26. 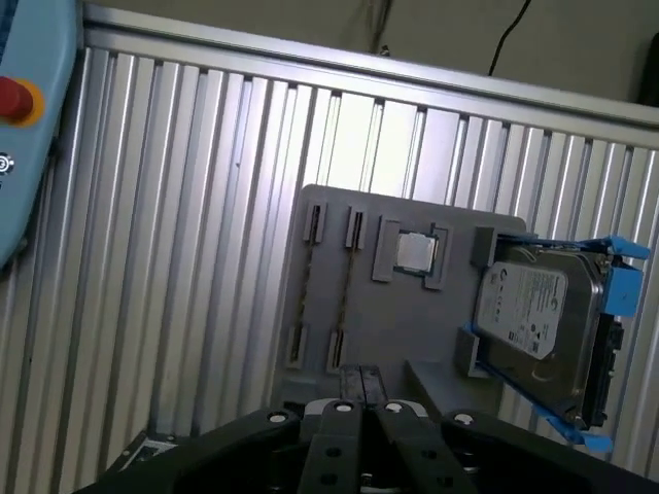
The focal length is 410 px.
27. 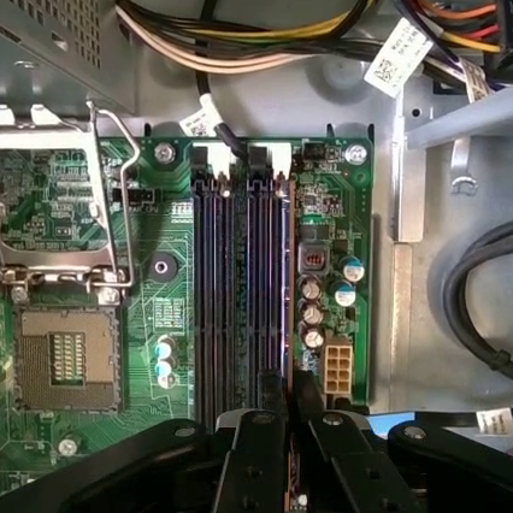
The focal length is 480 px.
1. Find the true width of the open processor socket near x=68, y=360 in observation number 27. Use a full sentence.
The open processor socket near x=68, y=360 in observation number 27 is roughly 4.0 centimeters across.
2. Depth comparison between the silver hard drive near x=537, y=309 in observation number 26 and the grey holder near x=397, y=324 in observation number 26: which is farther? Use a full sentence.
Ranking the silver hard drive near x=537, y=309 in observation number 26 and the grey holder near x=397, y=324 in observation number 26 by depth, the farther comes out as the grey holder.
